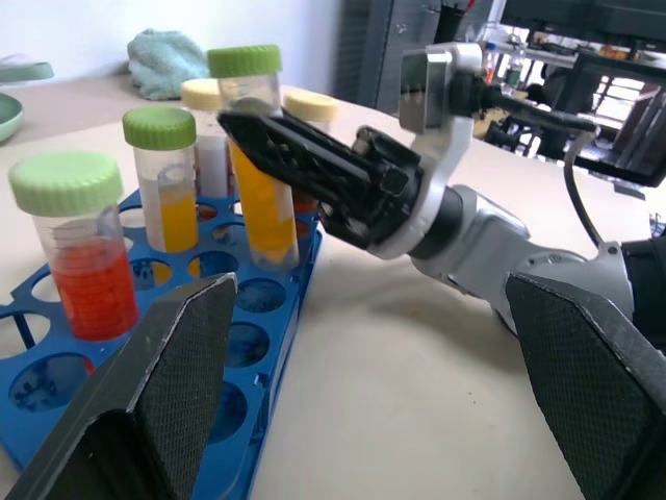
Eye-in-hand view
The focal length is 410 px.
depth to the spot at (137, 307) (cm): 19.3
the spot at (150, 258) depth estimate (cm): 22.8
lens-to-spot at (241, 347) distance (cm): 19.5
